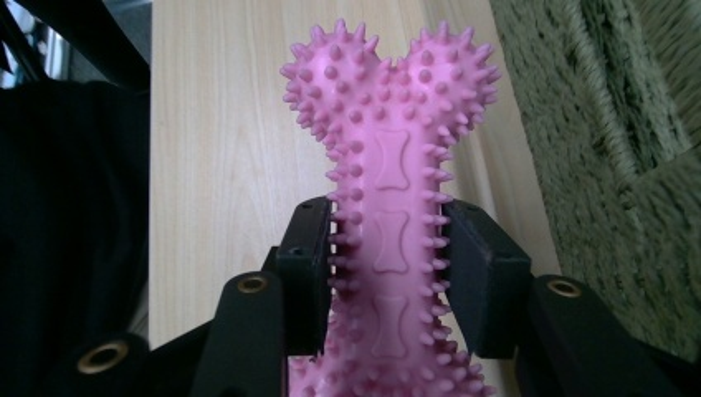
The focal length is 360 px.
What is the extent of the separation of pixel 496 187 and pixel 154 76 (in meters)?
0.251

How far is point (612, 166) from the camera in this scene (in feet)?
0.441

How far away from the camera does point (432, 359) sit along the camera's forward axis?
73 mm

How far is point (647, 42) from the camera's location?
0.110 m

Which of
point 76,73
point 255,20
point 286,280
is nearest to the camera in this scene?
point 286,280

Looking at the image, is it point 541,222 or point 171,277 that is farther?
point 171,277

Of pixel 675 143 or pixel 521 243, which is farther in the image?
pixel 521 243

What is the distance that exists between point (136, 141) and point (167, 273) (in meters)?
0.174

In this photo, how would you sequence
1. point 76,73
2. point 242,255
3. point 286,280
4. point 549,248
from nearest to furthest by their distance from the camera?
1. point 286,280
2. point 549,248
3. point 242,255
4. point 76,73

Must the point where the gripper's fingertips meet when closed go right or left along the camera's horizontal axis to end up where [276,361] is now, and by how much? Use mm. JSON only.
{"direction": "left", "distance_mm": 19}

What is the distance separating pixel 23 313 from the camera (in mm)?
262

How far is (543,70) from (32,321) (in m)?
0.373

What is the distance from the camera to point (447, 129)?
0.078 m

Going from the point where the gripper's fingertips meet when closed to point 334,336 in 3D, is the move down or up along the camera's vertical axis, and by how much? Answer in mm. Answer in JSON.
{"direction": "down", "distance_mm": 23}

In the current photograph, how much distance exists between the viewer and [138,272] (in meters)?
0.301

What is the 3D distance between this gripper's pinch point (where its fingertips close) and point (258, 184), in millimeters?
137

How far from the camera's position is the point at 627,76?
121mm

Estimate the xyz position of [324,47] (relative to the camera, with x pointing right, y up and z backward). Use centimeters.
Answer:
(-0.5, 3.2, -7.7)

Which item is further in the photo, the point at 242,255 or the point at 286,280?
the point at 242,255

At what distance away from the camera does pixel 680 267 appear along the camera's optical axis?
10.7cm

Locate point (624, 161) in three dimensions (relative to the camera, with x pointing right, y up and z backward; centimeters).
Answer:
(9.8, 1.3, -12.8)

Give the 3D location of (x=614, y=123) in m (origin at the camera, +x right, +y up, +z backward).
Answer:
(0.097, 0.028, -0.131)

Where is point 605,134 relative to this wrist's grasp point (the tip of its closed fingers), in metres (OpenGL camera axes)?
(0.089, 0.031, -0.024)

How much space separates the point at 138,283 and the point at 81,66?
1341 mm

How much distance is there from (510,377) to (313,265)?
165mm

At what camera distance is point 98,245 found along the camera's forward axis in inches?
11.75
